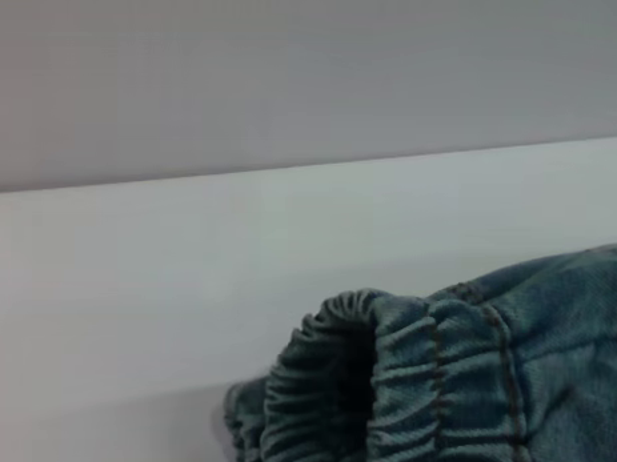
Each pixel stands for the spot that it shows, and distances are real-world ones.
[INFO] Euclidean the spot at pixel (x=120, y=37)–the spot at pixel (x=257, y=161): 3 in
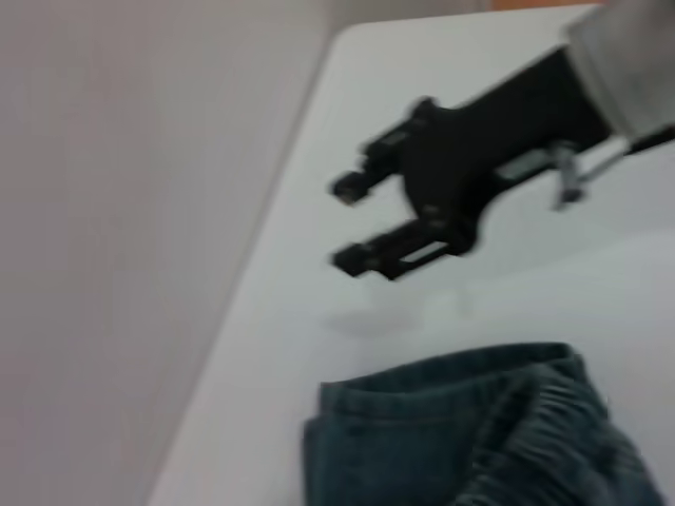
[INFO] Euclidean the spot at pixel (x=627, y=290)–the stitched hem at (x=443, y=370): 5 in
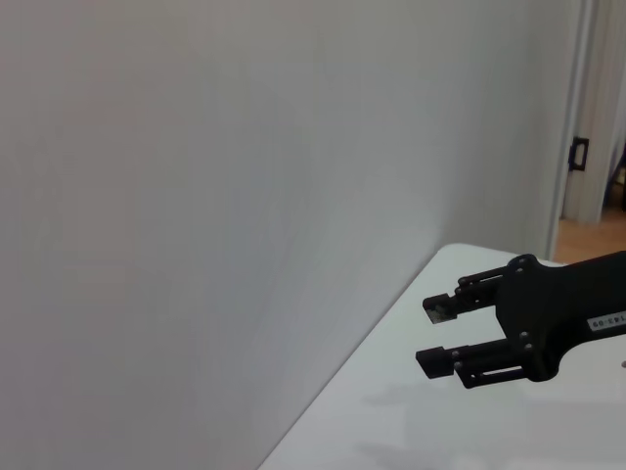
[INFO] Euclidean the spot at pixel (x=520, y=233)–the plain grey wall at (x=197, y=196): 35 in
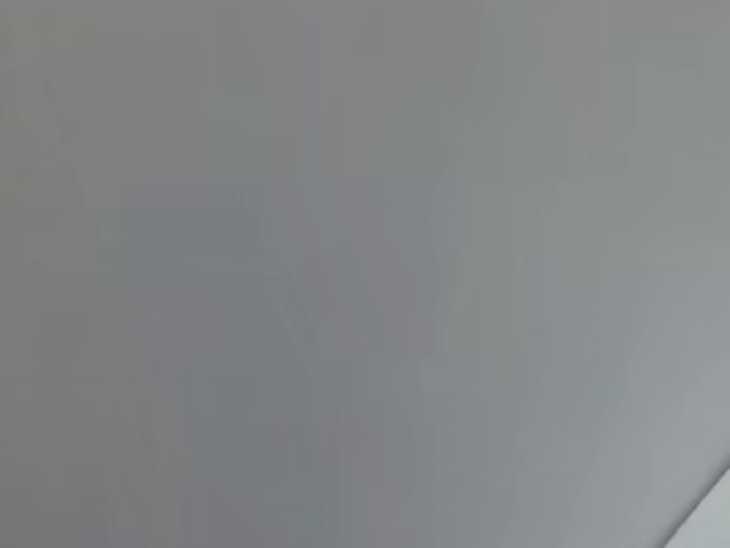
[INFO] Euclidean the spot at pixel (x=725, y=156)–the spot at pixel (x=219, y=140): 11 in
